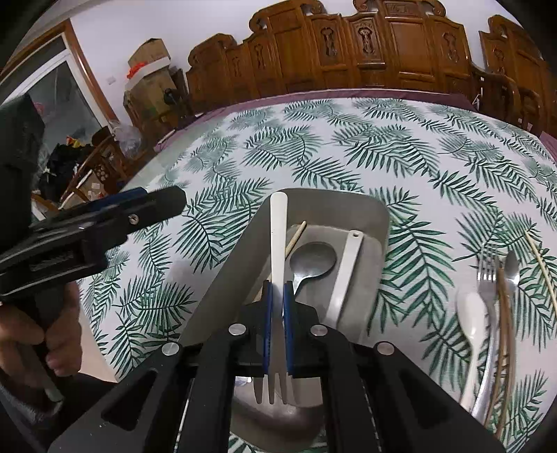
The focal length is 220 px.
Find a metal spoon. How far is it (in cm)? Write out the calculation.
Position in the image: (312, 260)
Edge pixels: (293, 273), (331, 246)
Size in the image = √((331 - 293)² + (273 - 246)²) = 47 px
Physical size ≈ 4.7 cm
Distance = focal length × physical size / size in the image = 220 × 4.7 / 47 = 22.0 cm
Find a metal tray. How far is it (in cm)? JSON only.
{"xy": [265, 417], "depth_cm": 12.9}
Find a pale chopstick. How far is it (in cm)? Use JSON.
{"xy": [302, 227], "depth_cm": 24.0}
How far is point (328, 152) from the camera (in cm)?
33.9
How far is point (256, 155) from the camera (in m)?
0.411
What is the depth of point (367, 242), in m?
0.205
